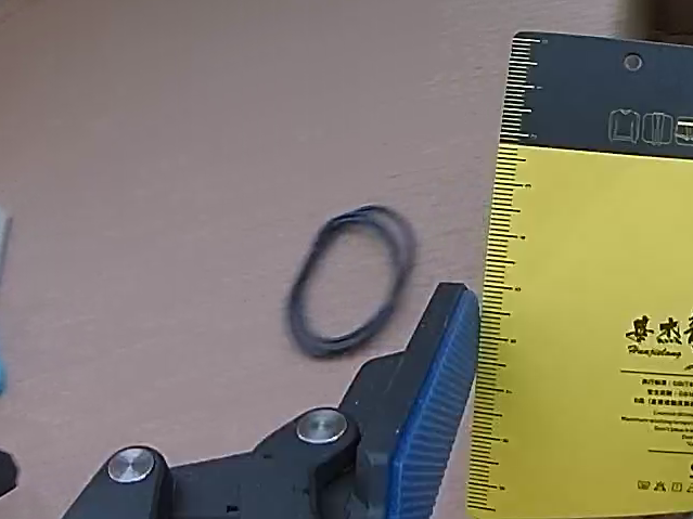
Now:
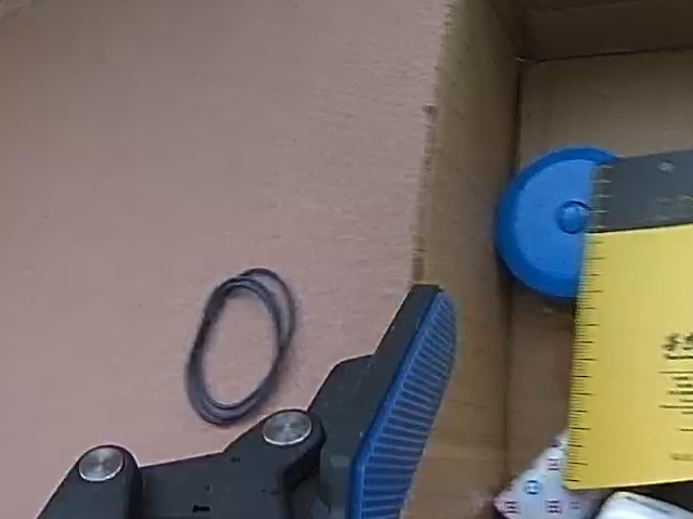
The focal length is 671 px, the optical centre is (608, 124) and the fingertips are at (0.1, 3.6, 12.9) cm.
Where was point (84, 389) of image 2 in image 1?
[157, 319]
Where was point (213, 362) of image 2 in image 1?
[318, 295]
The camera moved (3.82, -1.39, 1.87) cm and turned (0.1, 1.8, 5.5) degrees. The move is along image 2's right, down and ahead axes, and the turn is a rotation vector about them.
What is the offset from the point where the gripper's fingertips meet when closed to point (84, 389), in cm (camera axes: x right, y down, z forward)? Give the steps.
Same point in image 1: (157, 319)
Lens distortion: too large to triangulate
Depth: about 20.9 cm
Right of the camera: about -23.0 cm
Down from the camera: about 11.6 cm
Offset = (right, down, depth) - fingertips = (-23.0, 11.6, 20.9) - (0.1, 3.6, 12.9) = (-23.1, 8.0, 8.0) cm
Is that point where the fingertips would close? no
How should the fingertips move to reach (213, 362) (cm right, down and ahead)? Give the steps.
Same point in image 1: (318, 295)
Lens distortion: too large to triangulate
Depth: about 21.0 cm
Right of the camera: about -14.9 cm
Down from the camera: about 9.0 cm
Offset = (right, down, depth) - fingertips = (-14.9, 9.0, 21.0) - (0.1, 3.6, 12.9) = (-15.0, 5.4, 8.1) cm
Is that point where the fingertips would close? no
